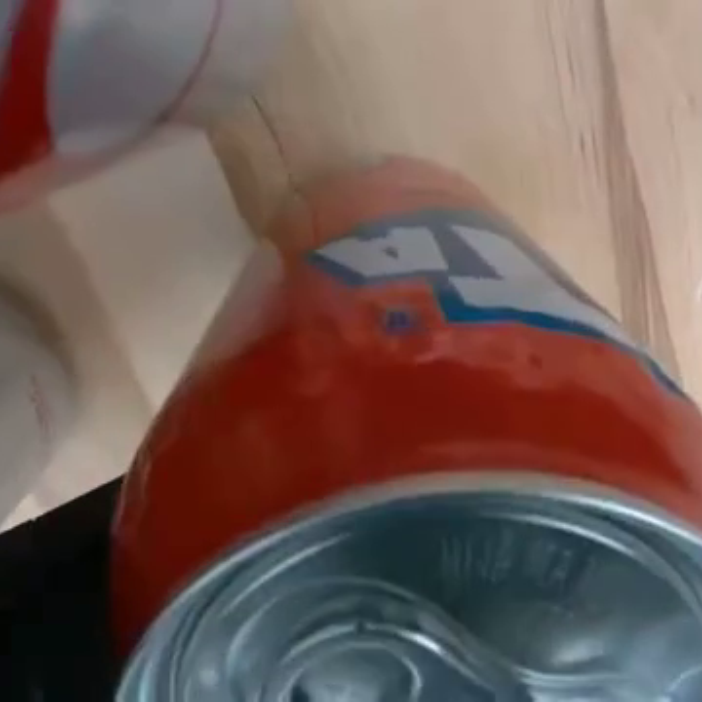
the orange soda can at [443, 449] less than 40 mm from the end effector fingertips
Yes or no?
no

